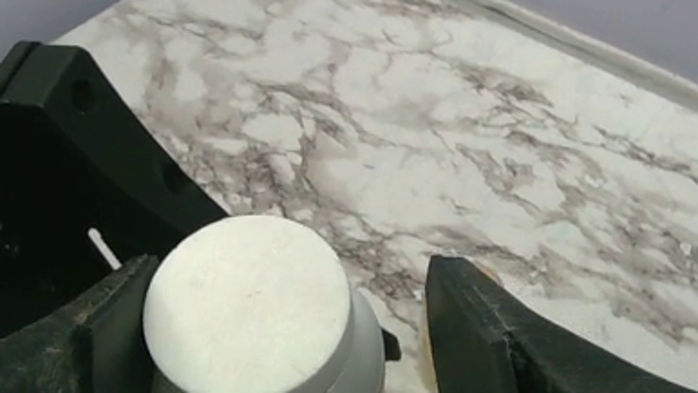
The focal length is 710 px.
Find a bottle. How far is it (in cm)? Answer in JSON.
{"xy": [264, 343], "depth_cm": 12.7}
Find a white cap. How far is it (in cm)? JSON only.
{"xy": [248, 301], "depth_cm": 13.2}
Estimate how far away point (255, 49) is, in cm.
69.6
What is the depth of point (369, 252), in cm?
53.4
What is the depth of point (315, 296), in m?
0.13
